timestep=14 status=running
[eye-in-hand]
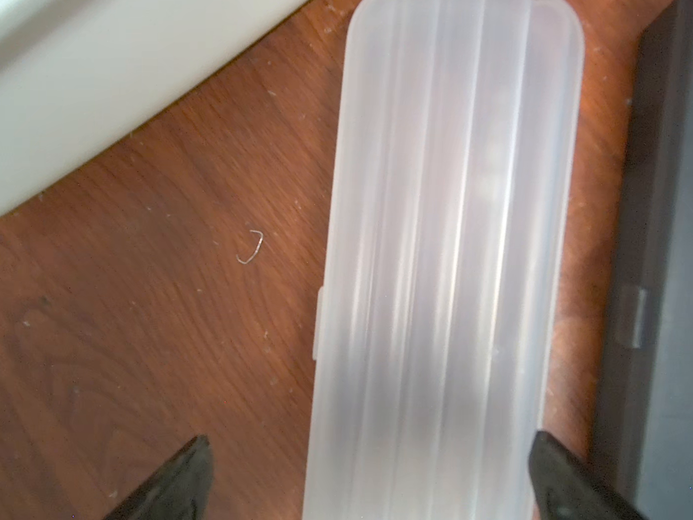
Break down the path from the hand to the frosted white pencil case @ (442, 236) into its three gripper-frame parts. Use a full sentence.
Getting the fingertips onto the frosted white pencil case @ (442, 236) requires moving 24 mm to the right, 39 mm up and 47 mm forward.
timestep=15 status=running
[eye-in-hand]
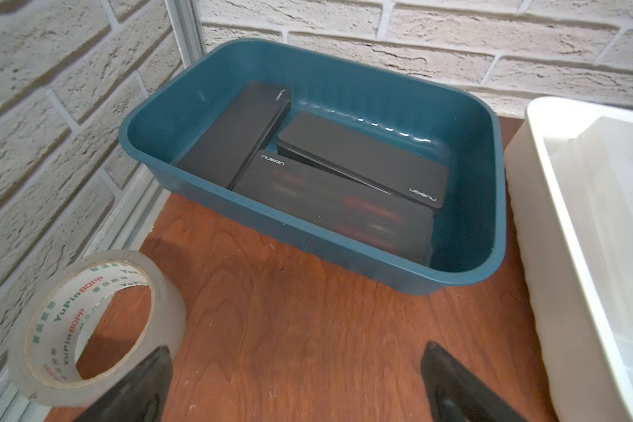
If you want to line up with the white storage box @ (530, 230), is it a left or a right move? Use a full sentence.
To reach the white storage box @ (530, 230), the hand has to go right.
